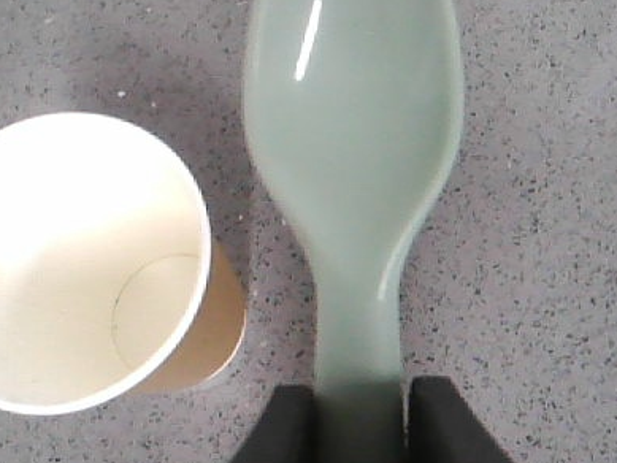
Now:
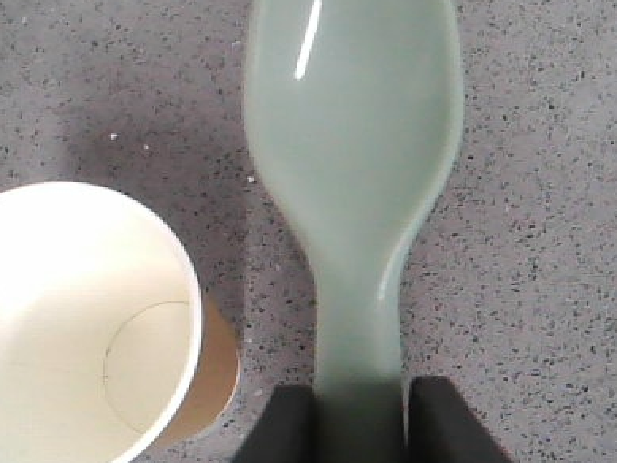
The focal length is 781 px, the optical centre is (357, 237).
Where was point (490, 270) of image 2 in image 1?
[492, 223]
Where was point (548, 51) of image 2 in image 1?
[549, 9]
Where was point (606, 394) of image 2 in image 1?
[606, 342]
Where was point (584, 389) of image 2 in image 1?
[584, 338]
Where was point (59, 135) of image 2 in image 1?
[68, 93]
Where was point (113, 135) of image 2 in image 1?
[121, 93]
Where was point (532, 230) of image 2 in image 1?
[533, 185]
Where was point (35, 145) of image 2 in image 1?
[45, 102]
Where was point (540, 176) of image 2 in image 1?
[541, 132]
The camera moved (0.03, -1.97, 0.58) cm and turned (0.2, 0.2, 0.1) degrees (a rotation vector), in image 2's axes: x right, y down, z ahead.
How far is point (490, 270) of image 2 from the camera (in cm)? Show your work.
In image 1: (492, 223)
Lens distortion: small
Corrected for the turn = (492, 223) rotated by (-0.2, -0.2, -0.1) degrees = (489, 226)
Shift in y = 226 - 270 = -44 px
Pixels from centre = 226 - 237 = -11 px
Depth = (focal length * move down - pixels from centre * move ahead) / shift = (781 * (-1.97) - (-11) * 0.58) / (-44) = (-1538.57 - (-6.38)) / (-44) = -1532.19 / (-44) = 34.8 cm
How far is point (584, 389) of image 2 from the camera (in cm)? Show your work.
In image 1: (584, 338)
Lens distortion: small
Corrected for the turn = (584, 338) rotated by (-0.2, -0.2, -0.1) degrees = (581, 340)
Shift in y = 340 - 389 = -49 px
Pixels from centre = 340 - 237 = 103 px
Depth = (focal length * move down - pixels from centre * move ahead) / shift = (781 * (-1.97) - 103 * 0.58) / (-49) = (-1538.57 - 59.74) / (-49) = -1598.31 / (-49) = 32.6 cm
